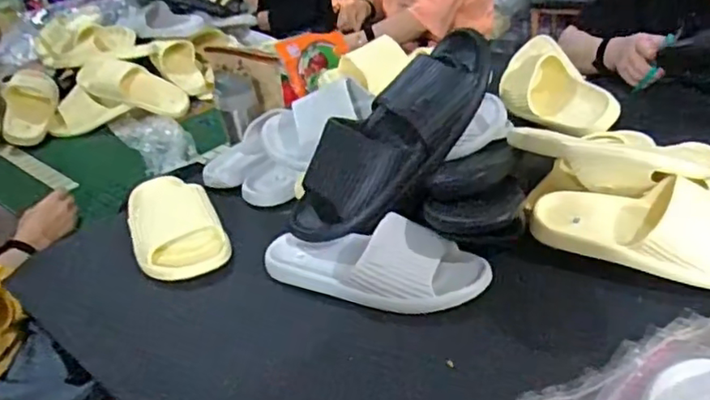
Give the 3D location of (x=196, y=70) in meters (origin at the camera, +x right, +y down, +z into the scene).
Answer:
(-0.411, -0.341, 1.659)

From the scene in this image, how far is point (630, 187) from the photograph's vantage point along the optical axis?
0.674m

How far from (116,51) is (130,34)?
0.118 m

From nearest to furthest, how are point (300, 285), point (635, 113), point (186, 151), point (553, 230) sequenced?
1. point (553, 230)
2. point (300, 285)
3. point (635, 113)
4. point (186, 151)

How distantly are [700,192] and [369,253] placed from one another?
14.25 inches

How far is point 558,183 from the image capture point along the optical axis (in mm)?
787

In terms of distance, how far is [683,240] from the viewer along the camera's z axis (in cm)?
59.8

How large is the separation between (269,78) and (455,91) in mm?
466

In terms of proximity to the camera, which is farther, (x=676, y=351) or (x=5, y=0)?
(x=5, y=0)

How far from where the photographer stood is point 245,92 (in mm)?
1076

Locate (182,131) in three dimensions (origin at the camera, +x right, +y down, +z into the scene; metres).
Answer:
(-0.371, -0.149, 1.380)

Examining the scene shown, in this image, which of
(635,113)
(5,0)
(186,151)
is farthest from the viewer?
(5,0)

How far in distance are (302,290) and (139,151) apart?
0.717 meters

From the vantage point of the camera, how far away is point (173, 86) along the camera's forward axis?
5.120 ft

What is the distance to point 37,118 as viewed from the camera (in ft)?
4.994

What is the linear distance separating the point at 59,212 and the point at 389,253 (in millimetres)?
724

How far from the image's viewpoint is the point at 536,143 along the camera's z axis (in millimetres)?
762

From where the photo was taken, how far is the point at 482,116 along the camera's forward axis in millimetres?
845

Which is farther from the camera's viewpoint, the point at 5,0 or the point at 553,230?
the point at 5,0

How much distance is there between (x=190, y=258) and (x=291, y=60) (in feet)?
1.753

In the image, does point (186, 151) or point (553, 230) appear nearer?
point (553, 230)

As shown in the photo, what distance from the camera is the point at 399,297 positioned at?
2.145 ft

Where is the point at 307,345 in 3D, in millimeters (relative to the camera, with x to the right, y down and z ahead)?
(-53, 169, 722)
